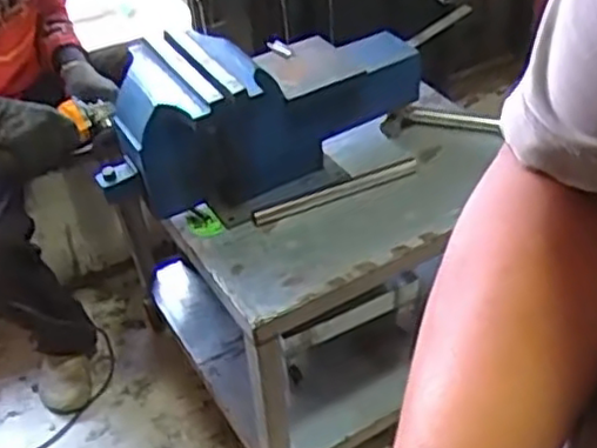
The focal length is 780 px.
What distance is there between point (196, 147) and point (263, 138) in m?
0.115

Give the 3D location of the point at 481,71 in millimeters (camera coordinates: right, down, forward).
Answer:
(476, -398, 2033)

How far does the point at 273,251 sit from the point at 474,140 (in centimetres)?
41.6

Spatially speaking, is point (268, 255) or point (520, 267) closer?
point (520, 267)

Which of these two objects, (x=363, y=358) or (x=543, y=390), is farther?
(x=363, y=358)

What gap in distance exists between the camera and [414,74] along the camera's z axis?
137.2 cm

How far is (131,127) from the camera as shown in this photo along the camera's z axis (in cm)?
115.5

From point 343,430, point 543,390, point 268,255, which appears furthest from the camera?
point 343,430

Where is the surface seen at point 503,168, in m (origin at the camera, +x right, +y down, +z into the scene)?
(0.107, -0.029, 0.406)

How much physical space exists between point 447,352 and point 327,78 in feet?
3.012

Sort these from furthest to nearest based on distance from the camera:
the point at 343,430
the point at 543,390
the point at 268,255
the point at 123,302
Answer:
the point at 123,302, the point at 343,430, the point at 268,255, the point at 543,390

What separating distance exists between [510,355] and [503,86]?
1.853 meters

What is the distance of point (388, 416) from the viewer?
147.1cm

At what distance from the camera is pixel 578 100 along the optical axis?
343 mm

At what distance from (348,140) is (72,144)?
48.4 centimetres

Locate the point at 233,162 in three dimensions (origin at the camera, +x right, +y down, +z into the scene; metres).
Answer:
(-0.101, -0.095, 1.207)

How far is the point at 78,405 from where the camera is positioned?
1.688 m

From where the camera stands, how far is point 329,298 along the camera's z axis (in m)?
1.166

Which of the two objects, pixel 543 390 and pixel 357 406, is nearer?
pixel 543 390

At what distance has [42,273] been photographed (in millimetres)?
1550

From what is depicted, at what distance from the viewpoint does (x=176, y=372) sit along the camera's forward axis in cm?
179.7

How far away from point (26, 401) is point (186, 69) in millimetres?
912

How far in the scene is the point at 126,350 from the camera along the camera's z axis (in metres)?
1.808
